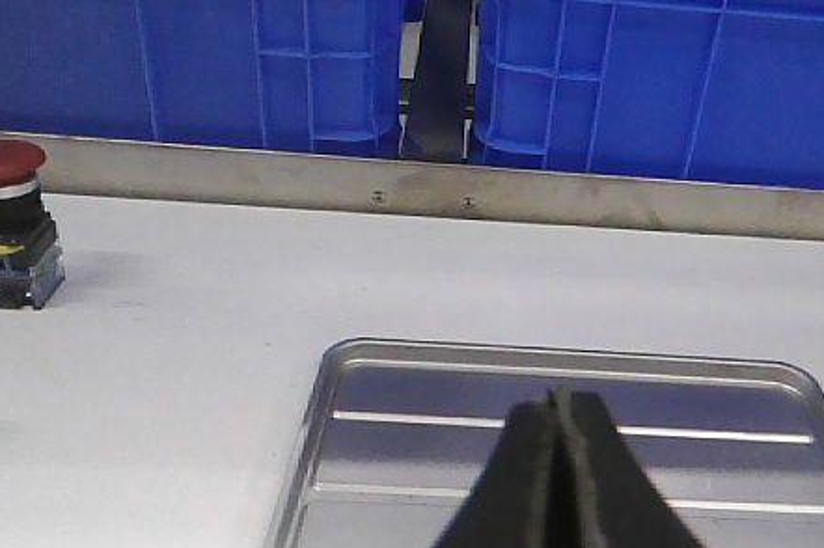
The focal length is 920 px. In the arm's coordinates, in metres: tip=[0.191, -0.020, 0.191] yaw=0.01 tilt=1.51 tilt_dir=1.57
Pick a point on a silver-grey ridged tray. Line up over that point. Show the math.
Silver-grey ridged tray: at (362, 539)
Spot straight below the gripper: below the image
Error right in the image: about -0.058 m
Error up in the image: about 0.171 m
Image right, in the arm's axes = (cos(yaw), sin(yaw)) = (cos(0.01), sin(0.01)) = (1.000, 0.010)
Image up, in the arm's axes = (-sin(yaw), cos(yaw)) = (-0.010, 1.000)
Move = error right * image right + error up * image up = -0.058 * (1.000, 0.010) + 0.171 * (-0.010, 1.000) = (-0.060, 0.170) m
New position = tip + move = (0.191, -0.020) + (-0.060, 0.170) = (0.131, 0.150) m
Distance to move = sqrt((-0.060)^2 + 0.170^2) = 0.180 m
Lined up already (within 0.02 m)? 0.180 >= 0.02, so no
